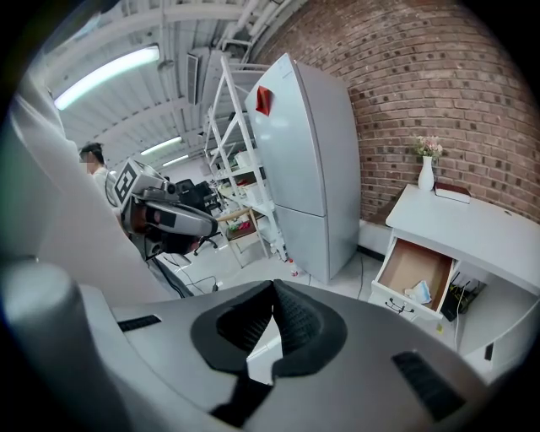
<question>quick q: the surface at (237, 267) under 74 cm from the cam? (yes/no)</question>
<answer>no</answer>
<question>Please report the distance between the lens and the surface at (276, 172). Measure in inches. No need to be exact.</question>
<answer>around 36 in</answer>
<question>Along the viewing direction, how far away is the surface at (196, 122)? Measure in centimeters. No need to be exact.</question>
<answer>around 333 cm</answer>
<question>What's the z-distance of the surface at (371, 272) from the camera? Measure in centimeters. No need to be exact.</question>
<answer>around 98 cm</answer>
